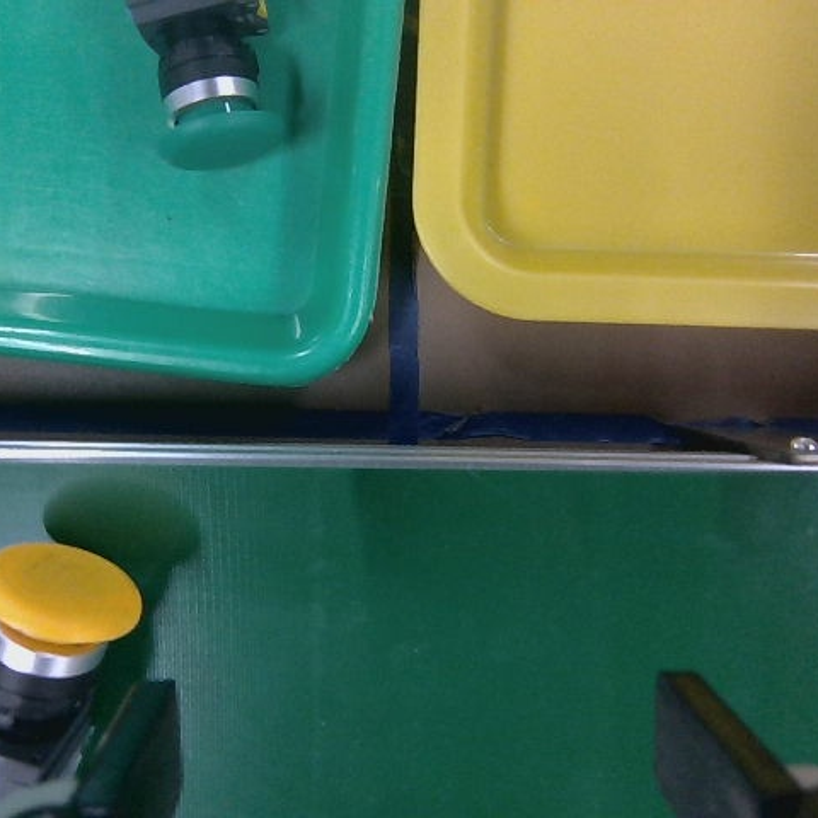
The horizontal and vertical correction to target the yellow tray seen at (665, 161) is 9 cm right and 13 cm up.
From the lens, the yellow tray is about 25 cm away.
